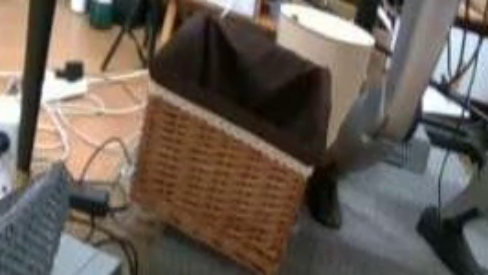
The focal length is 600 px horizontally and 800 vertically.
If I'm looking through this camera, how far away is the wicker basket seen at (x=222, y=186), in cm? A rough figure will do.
105
